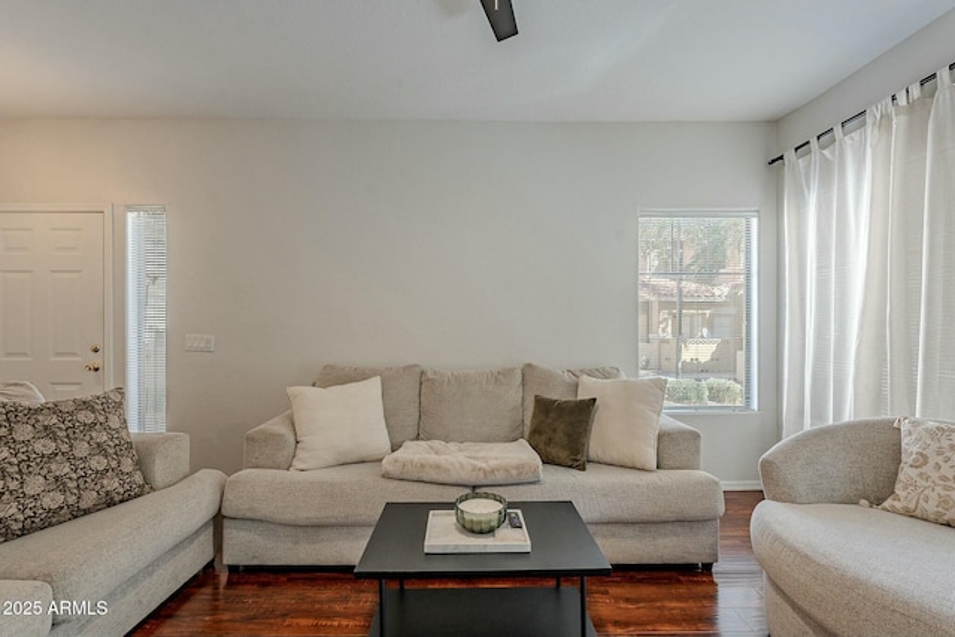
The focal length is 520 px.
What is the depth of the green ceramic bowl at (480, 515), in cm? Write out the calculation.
Endpoints: (453, 508), (507, 508)
Real size ≈ 19.4 cm
Apparent size = 507 - 453 = 54 px
Distance = focal length × real size / apparent size = 520 × 19.4 / 54 = 186.8 cm
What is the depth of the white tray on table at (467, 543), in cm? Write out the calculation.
Endpoints: (424, 533), (528, 531)
Real size ≈ 35.6 cm
Apparent size = √((528 - 424)² + (533 - 531)²) = 104 px
Distance = focal length × real size / apparent size = 520 × 35.6 / 104 = 178.0 cm
